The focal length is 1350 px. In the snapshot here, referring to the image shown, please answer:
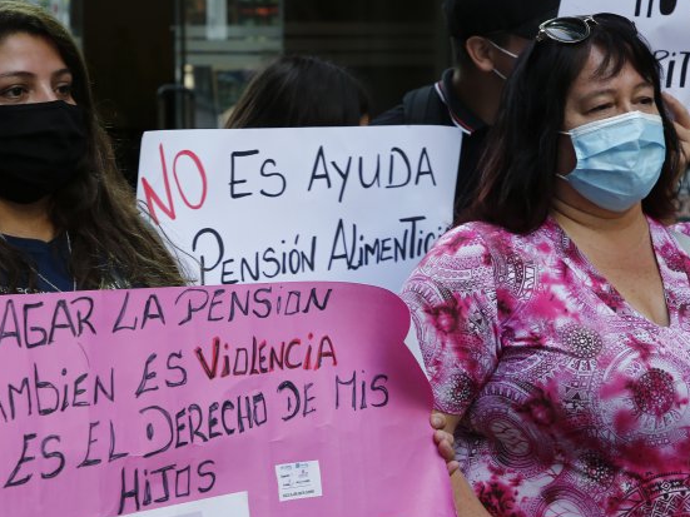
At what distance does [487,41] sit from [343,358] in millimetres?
1494

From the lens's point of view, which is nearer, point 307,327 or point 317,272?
point 307,327

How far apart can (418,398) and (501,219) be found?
0.42 meters

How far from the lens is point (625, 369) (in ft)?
7.60

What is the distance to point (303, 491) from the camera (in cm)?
213

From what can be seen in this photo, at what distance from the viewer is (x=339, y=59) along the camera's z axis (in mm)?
8905

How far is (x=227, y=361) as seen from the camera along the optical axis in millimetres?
2127

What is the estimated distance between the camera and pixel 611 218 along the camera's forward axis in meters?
2.57

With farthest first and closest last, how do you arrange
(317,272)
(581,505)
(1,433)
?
(317,272) > (581,505) > (1,433)

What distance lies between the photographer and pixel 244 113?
3.88 meters

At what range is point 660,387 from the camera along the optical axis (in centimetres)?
231

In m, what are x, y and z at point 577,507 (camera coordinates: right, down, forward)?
(0.40, 0.43, 2.33)

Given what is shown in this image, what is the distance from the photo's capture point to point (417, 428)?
7.40ft

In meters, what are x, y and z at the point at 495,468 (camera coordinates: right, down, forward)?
(0.27, 0.37, 2.40)

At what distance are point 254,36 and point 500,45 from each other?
605 cm

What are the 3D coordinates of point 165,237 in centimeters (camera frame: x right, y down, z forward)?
(-36, -4, 269)

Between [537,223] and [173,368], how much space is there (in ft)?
2.56

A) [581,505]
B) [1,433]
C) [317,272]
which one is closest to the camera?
[1,433]

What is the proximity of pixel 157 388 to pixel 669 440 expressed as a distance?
885 mm

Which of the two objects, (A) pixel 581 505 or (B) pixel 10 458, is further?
(A) pixel 581 505

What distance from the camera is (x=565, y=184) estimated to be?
256 centimetres

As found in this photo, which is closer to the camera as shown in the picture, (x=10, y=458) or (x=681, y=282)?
(x=10, y=458)

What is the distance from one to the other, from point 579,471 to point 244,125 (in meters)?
1.83
